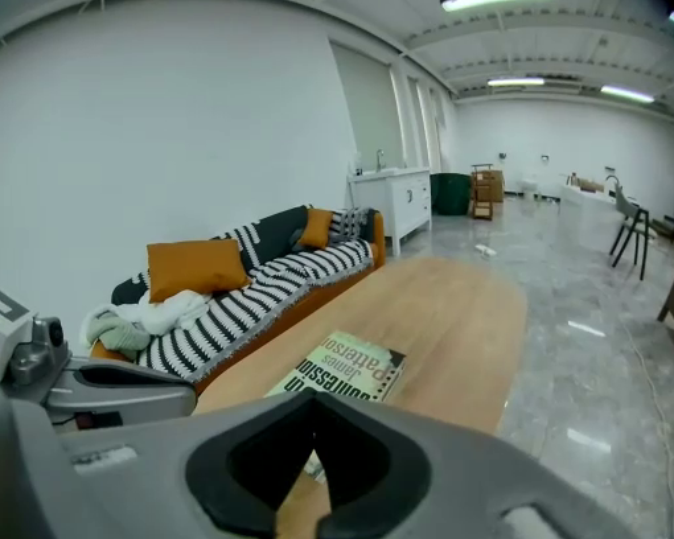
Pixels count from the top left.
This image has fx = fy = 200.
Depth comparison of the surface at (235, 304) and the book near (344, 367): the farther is the surface at (235, 304).
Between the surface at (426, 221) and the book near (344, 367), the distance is 241.6cm.
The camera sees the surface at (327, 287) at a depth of 101.8cm.
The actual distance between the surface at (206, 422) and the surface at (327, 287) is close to 96.8cm.
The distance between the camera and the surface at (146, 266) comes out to 88.8cm.
